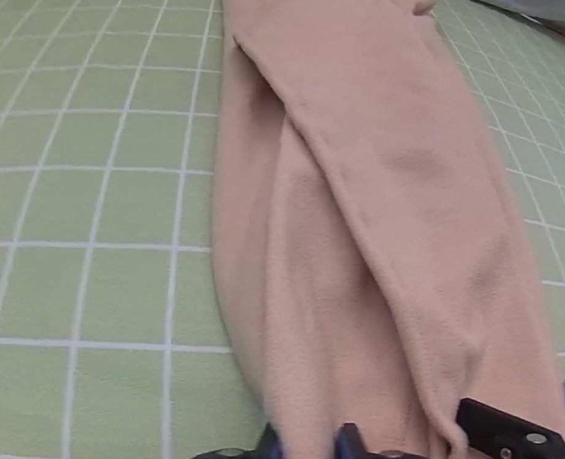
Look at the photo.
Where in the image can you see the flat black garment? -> I don't see the flat black garment anywhere in the frame.
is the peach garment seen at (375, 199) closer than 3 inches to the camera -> no
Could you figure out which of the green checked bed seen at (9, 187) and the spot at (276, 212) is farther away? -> the green checked bed seen at (9, 187)
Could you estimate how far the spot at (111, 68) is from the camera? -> 11.5 inches
